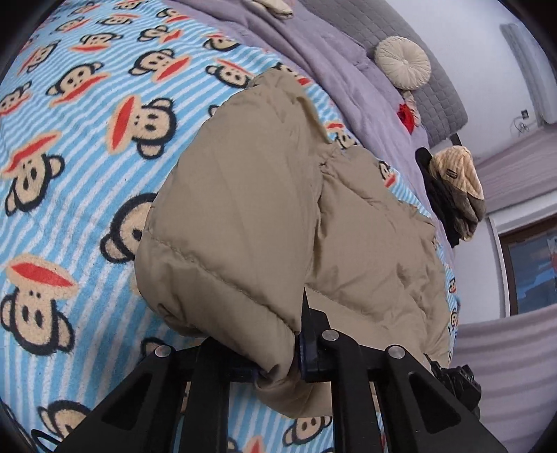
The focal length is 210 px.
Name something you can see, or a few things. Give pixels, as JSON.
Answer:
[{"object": "blue striped monkey-print fleece blanket", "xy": [70, 157]}]

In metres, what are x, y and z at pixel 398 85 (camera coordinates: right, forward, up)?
(0.715, 0.911, 0.923)

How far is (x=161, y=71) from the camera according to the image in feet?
0.551

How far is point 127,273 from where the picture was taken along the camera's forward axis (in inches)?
4.98

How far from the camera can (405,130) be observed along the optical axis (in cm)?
71.7

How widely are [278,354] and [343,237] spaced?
124mm

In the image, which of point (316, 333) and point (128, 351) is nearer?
point (316, 333)

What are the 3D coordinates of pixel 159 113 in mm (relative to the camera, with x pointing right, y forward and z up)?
(-120, 161, 122)

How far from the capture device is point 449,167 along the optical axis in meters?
0.580

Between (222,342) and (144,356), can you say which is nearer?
(222,342)

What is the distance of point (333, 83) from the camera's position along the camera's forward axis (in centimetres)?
39.2

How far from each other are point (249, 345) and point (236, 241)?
0.120ft

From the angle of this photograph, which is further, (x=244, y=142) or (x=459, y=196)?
(x=459, y=196)

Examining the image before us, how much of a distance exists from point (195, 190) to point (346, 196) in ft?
0.508

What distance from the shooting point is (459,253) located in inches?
44.64

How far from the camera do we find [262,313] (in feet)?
0.235

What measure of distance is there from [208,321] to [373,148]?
0.488 meters

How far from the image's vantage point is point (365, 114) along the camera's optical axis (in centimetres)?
47.3
